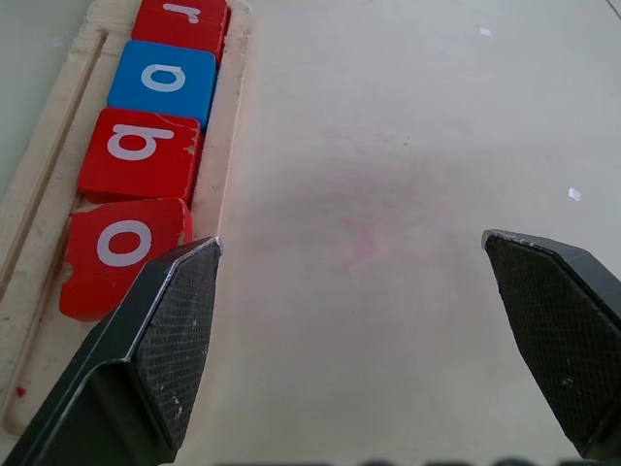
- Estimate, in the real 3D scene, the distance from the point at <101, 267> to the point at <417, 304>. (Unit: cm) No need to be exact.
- About 9 centimeters
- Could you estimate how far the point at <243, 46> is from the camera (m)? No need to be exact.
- About 0.15 meters
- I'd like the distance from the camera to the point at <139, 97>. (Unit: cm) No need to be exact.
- About 12 centimeters
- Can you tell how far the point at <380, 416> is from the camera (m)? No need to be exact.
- About 0.10 meters
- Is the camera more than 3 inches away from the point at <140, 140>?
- Yep
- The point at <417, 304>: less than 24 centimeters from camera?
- Yep
